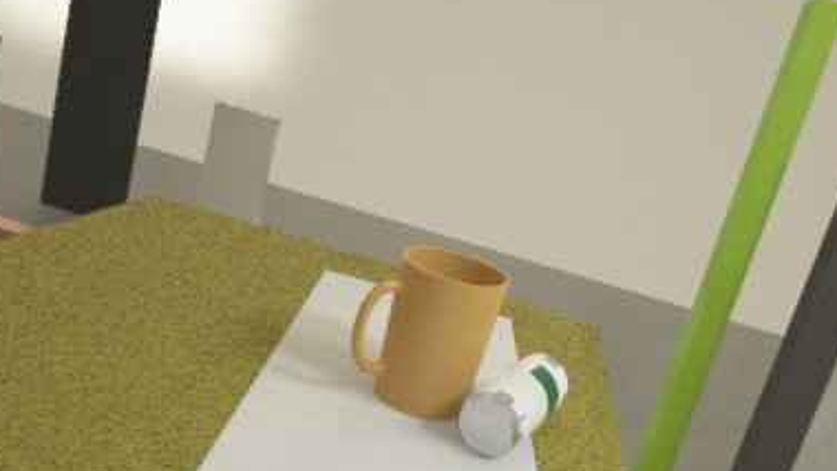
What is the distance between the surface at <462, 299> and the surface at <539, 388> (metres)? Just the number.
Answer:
0.105
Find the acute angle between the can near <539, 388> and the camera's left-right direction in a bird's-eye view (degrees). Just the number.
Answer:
61
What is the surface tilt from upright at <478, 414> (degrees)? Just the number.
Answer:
0
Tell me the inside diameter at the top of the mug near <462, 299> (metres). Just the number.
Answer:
0.086
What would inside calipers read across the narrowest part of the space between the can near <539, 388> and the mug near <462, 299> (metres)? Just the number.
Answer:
0.011
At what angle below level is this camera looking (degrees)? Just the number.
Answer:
14
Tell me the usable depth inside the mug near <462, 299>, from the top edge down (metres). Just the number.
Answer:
0.119
